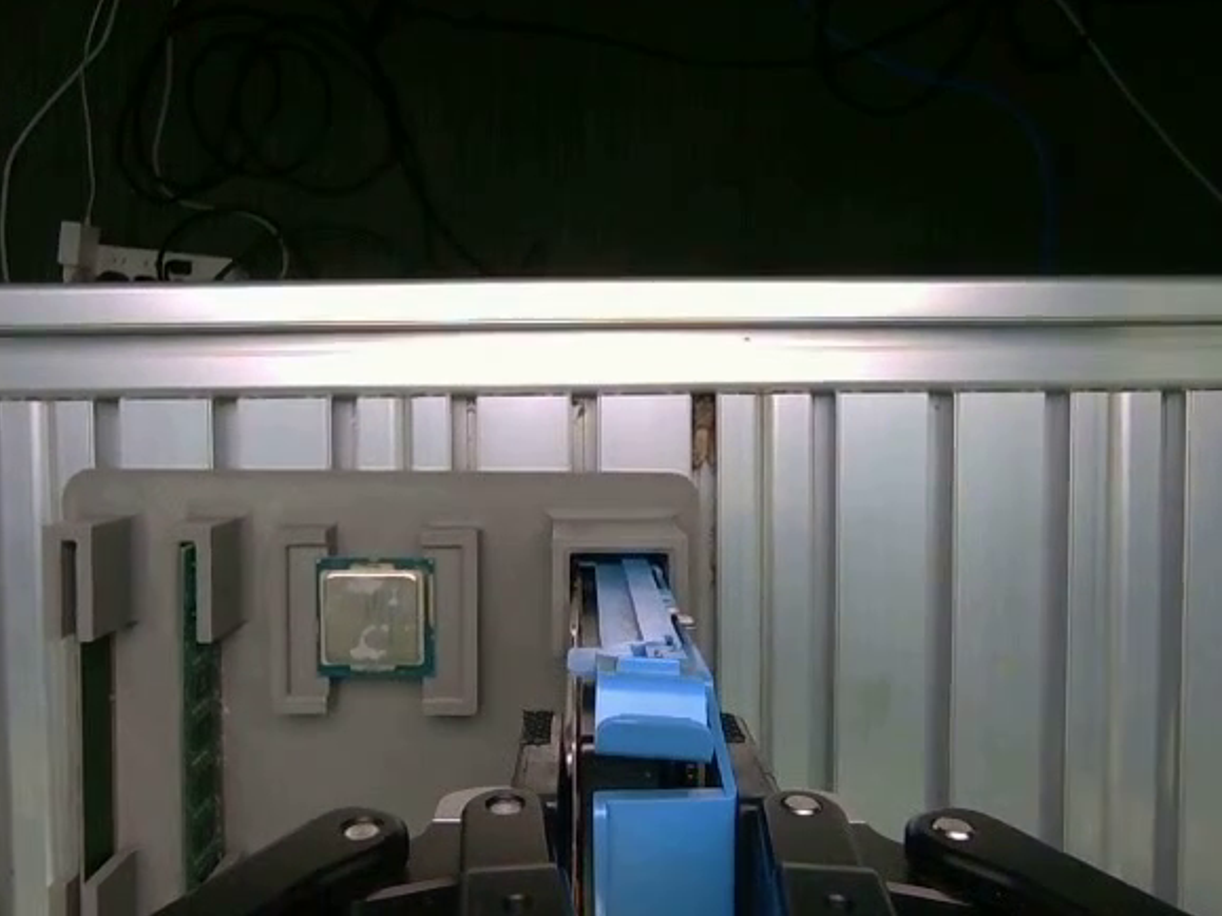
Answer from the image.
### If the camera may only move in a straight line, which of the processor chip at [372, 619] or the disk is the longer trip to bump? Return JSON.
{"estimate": "the processor chip"}

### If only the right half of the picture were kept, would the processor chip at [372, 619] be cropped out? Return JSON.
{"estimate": "yes"}

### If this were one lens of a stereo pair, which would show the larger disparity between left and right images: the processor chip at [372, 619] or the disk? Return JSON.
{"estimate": "the disk"}

